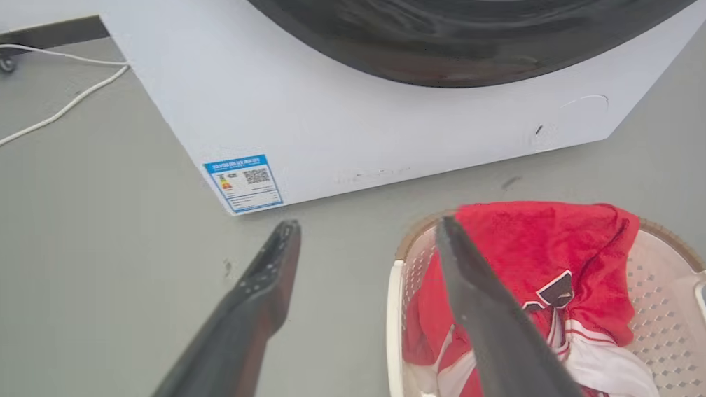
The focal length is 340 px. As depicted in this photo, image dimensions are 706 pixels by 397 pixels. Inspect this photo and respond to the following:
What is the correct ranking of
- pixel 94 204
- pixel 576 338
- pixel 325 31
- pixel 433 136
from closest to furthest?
pixel 325 31 < pixel 576 338 < pixel 433 136 < pixel 94 204

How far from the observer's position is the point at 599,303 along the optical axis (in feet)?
1.19

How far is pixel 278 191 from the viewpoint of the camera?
19.01 inches

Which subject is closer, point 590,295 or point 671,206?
point 590,295

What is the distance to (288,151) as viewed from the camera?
41.8cm

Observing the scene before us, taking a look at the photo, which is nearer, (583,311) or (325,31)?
(325,31)

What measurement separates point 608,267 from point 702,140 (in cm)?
47.1

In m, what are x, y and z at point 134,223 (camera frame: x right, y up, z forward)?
(-0.343, -0.038, 0.559)

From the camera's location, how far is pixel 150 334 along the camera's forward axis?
461 mm

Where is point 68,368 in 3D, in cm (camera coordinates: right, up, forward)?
(-36.6, -21.9, 44.4)

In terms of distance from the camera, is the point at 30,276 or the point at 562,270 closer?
the point at 562,270

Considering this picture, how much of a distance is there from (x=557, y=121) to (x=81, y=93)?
0.93 m

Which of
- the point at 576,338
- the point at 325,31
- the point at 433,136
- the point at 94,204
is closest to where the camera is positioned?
the point at 325,31

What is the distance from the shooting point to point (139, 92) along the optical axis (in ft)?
2.44

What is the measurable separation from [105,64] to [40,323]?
1.959 feet

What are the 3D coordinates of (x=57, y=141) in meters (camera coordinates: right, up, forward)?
(-0.566, 0.109, 0.679)

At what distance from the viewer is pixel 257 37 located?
29.0cm

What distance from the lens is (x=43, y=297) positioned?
50.1 cm

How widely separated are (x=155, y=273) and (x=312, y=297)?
0.768 feet

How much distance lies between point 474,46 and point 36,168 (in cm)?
77.2

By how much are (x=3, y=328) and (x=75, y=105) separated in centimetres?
46.2

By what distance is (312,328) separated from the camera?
17.65 inches

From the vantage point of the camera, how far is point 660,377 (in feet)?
1.05
